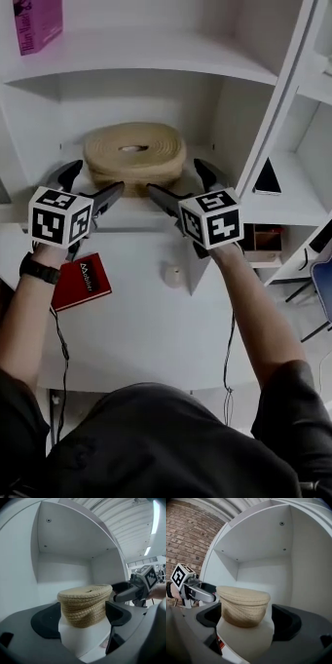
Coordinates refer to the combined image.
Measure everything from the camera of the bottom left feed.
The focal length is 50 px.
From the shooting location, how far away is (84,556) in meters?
0.33

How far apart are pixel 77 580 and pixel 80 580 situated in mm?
26

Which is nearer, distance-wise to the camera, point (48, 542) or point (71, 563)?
point (48, 542)

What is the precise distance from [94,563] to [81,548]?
0.18 metres

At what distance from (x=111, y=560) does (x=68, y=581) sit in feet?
0.99

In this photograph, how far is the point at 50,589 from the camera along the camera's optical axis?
0.22 meters

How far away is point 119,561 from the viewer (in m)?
0.23

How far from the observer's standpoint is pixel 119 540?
1361 millimetres

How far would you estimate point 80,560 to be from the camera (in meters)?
0.35

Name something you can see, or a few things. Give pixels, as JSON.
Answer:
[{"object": "coil", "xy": [85, 603]}]

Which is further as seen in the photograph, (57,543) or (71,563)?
(71,563)

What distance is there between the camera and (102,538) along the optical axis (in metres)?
0.17

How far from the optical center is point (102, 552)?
282 millimetres

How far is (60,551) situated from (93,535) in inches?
7.29

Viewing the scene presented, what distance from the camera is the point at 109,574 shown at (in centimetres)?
29.4

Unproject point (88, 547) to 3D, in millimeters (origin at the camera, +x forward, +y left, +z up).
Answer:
(229, -31, 181)

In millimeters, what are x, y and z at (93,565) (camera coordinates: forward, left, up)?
(390, -90, 132)

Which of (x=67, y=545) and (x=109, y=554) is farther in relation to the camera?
(x=109, y=554)
